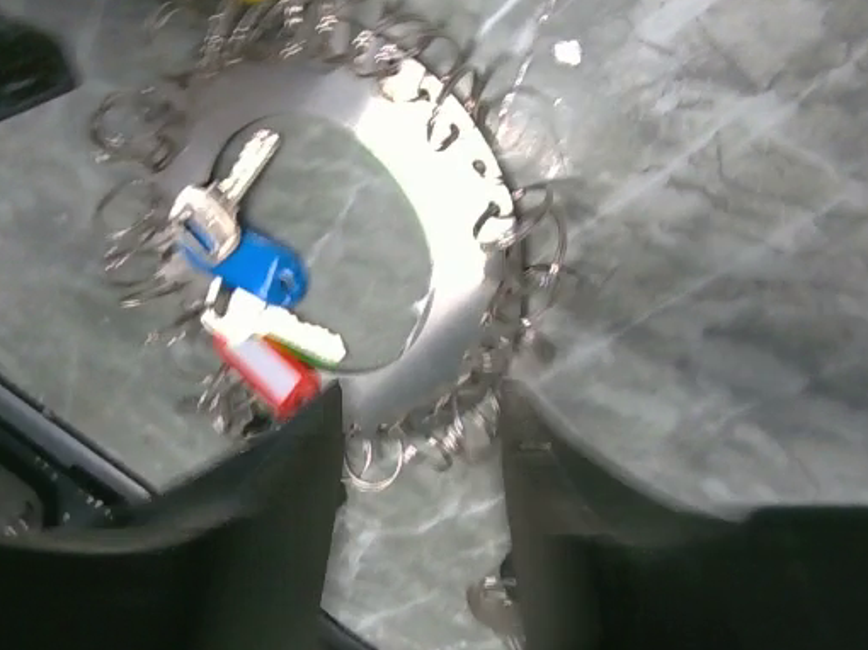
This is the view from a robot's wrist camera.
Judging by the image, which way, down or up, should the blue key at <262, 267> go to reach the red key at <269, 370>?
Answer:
down
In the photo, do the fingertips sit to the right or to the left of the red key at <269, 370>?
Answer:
right
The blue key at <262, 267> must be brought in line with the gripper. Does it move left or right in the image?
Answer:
right
